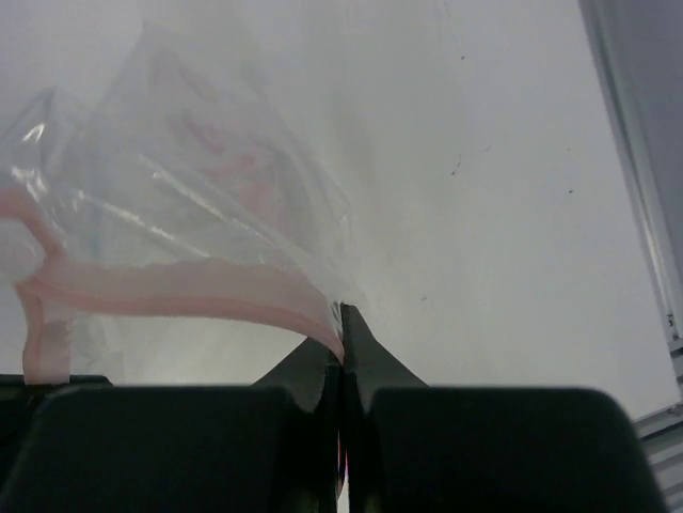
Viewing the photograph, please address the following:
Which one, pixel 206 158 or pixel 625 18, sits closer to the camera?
pixel 206 158

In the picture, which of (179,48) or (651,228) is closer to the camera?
(179,48)

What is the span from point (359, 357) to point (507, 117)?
381 millimetres

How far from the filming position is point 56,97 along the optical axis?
0.345m

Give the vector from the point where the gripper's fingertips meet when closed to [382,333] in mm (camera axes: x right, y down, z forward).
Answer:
(36, 48, 237)

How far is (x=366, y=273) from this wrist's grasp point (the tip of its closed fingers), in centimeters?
23.5

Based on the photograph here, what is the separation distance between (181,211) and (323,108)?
0.156 metres

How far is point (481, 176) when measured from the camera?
1.316ft

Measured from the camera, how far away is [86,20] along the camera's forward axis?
1.145 ft

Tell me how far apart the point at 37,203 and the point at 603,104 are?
532mm

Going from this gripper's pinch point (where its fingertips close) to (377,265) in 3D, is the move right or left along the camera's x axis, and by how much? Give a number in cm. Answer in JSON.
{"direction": "right", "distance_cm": 3.1}

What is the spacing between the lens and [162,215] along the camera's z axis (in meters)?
0.358

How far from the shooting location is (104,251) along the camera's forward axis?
0.351 m

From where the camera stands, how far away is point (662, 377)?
1.419 feet

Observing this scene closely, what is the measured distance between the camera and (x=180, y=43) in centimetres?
36.0

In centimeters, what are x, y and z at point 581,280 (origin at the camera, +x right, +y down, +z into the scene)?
(23.7, 1.9, 41.7)

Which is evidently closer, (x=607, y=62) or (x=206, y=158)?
(x=206, y=158)

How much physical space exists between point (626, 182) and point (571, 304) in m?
0.140

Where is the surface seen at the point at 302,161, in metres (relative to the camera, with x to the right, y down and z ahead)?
(-0.039, -0.089, 0.376)

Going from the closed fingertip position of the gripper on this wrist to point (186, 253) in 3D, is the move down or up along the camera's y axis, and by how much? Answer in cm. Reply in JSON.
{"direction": "up", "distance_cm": 2.6}

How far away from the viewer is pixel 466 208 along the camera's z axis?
1.309 feet

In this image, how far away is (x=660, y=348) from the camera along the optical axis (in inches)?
17.02

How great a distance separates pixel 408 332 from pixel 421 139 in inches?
7.14

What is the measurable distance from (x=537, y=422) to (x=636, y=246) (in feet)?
1.604

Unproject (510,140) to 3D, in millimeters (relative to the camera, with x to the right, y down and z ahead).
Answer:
(161, -118, 406)
